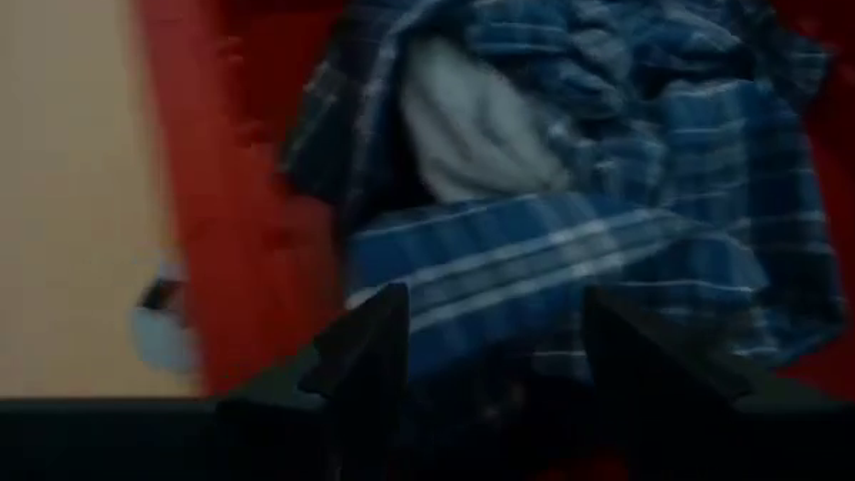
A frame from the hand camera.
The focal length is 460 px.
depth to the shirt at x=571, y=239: 8 in
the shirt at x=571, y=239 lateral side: right
